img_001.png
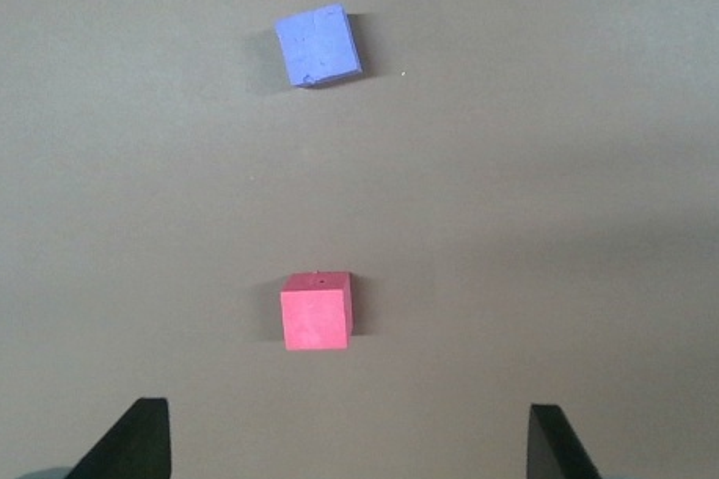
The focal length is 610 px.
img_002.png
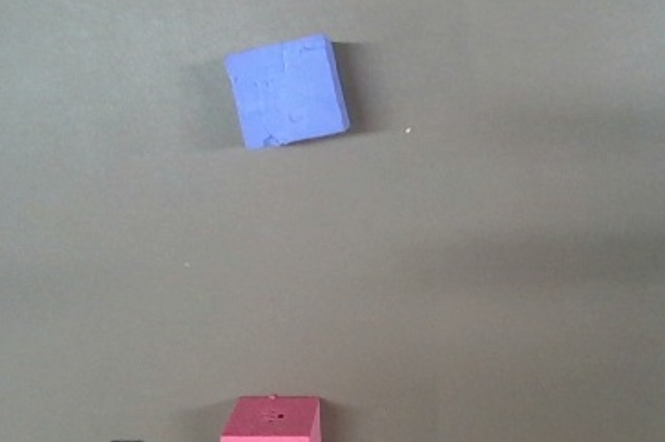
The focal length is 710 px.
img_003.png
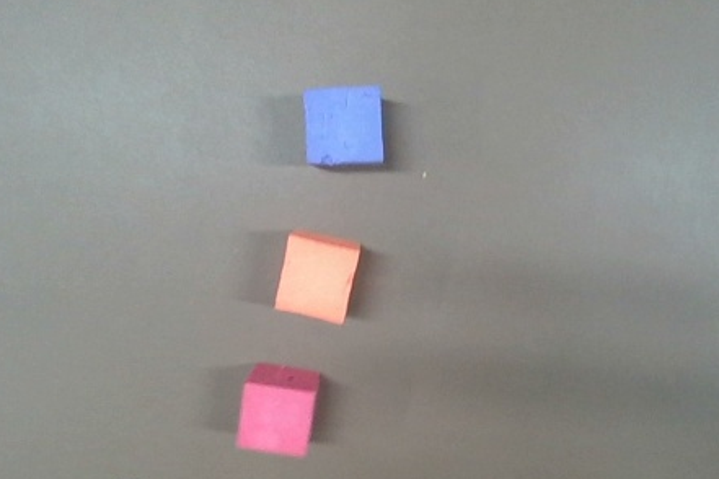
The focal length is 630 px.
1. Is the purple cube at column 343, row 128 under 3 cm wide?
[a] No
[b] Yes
a
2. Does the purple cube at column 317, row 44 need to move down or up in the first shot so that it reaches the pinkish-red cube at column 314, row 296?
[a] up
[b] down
b
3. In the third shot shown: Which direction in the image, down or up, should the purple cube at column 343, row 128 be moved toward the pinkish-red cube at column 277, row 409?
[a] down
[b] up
a
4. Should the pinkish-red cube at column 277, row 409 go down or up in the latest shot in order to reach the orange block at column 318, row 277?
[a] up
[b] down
a
